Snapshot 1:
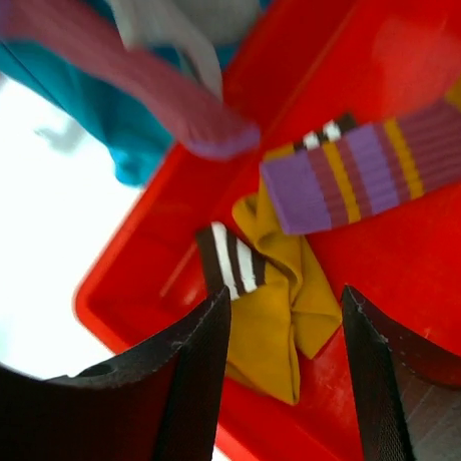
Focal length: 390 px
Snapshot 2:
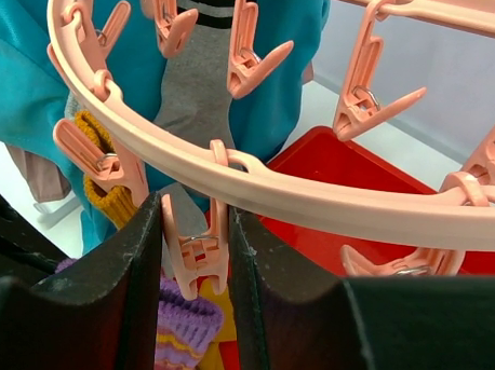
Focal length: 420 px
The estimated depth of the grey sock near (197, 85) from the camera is 16.3 in.
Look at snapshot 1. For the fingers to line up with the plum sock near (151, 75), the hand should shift 3.1 in to the left.
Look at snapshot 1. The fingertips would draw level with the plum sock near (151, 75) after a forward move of 5.6 in.
